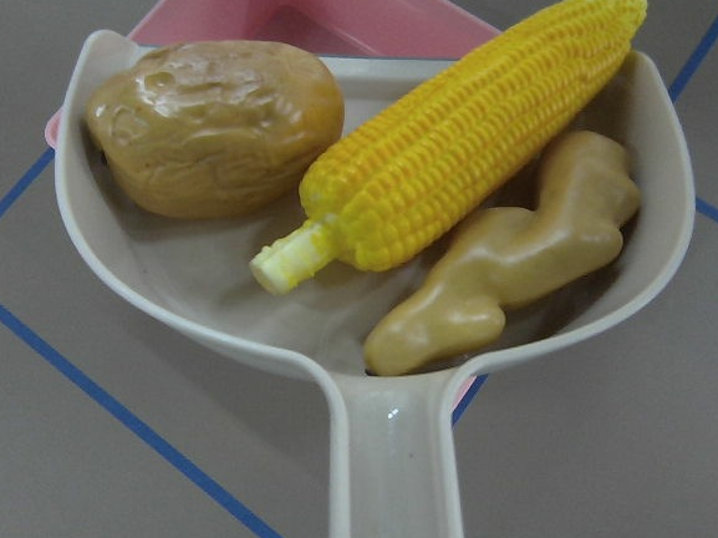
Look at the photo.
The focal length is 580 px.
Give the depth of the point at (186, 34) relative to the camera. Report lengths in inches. about 17.2in
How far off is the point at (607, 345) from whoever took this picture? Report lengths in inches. about 17.4in
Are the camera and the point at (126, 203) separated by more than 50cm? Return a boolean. false
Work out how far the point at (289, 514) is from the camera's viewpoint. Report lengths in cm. about 41.4cm
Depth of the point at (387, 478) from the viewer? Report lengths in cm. about 13.5cm
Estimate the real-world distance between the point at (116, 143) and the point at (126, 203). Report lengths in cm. about 2.7cm
